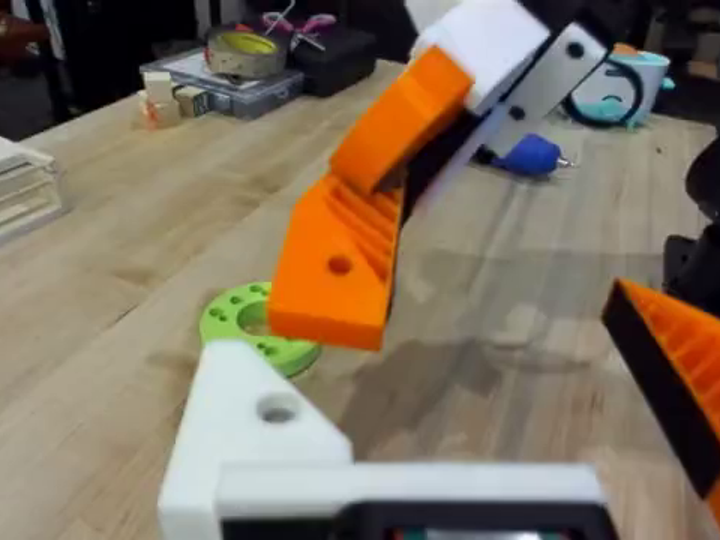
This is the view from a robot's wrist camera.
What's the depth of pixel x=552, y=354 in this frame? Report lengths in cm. 41.0 cm
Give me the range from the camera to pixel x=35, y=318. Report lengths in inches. 15.7 in
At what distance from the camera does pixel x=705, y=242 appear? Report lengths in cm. 42.2 cm
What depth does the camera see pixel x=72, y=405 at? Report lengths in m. 0.340 m
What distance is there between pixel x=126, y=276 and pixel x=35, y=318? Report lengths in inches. 2.9 in
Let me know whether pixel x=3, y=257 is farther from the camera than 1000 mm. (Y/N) N
